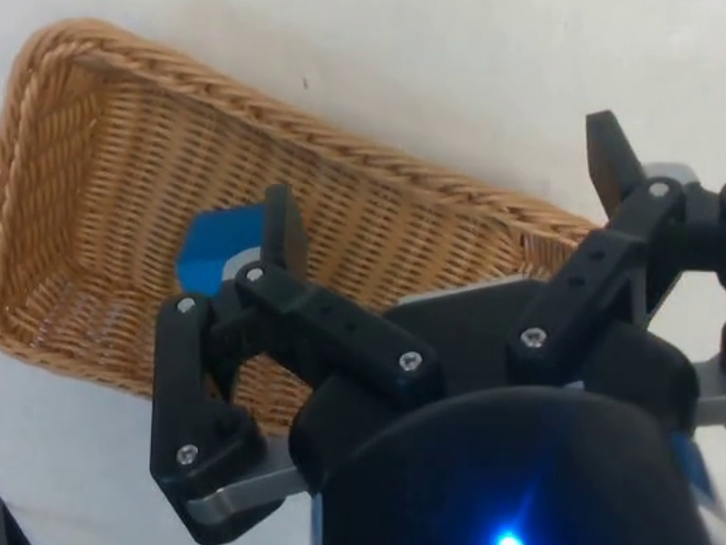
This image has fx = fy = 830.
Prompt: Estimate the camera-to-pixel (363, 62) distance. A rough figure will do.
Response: 16 in

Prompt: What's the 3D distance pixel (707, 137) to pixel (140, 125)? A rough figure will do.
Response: 11 in

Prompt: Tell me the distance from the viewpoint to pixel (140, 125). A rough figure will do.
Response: 16 in

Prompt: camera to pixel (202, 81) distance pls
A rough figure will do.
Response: 14 in

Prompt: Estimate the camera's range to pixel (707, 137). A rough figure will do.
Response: 17 in

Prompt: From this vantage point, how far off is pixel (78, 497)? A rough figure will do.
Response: 24 in

